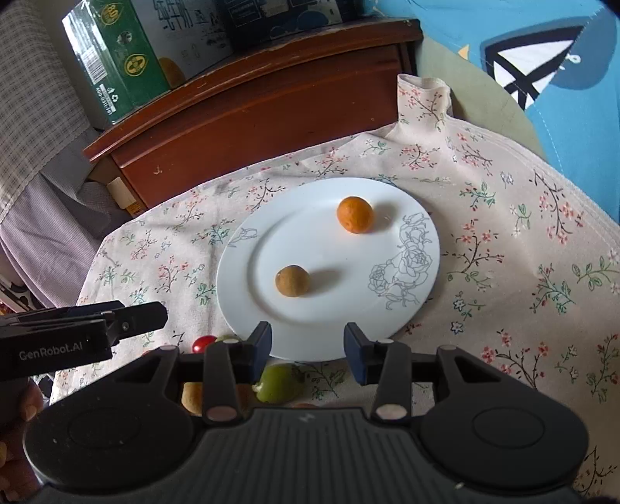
what move in the camera's directions, left/right, up/down and forward/back, gets the orange fruit at column 355, row 214 to where the white plate at column 271, row 248 is? (in inches) Positive means right and down and forward.
-3.1, 1.1, 1.2

Is the orange fruit at column 355, row 214 too wide for fingers limited to a 2 inches opening?
No

